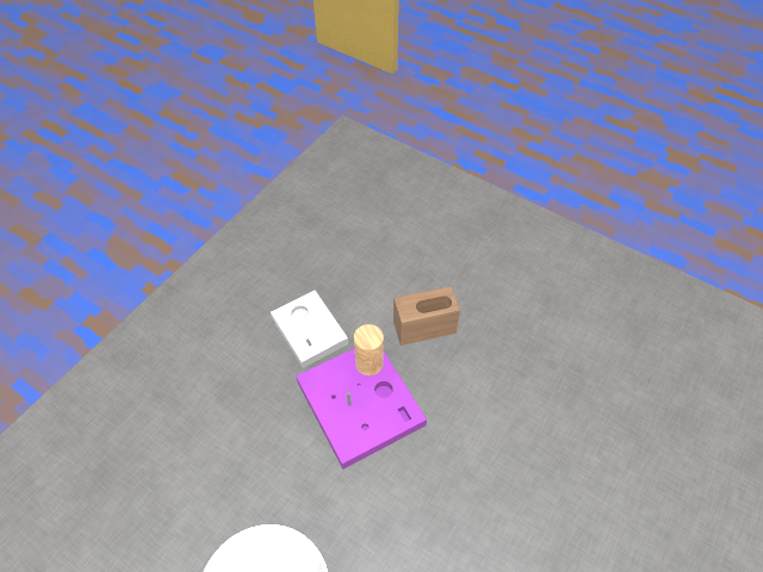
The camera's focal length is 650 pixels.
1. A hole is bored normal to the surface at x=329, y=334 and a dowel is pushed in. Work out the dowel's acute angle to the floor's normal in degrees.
Roughly 0°
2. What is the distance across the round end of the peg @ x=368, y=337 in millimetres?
Roughly 37 mm
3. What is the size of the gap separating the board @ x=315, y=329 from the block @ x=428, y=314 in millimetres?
Roughly 70 mm
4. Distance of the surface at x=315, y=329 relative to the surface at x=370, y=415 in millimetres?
Roughly 151 mm
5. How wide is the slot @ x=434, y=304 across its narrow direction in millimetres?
Roughly 21 mm
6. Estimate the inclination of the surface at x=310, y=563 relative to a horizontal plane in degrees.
Roughly 51°
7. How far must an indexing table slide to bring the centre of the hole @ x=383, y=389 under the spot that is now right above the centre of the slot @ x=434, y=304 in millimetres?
Roughly 126 mm
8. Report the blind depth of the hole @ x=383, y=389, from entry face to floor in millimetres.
Roughly 14 mm
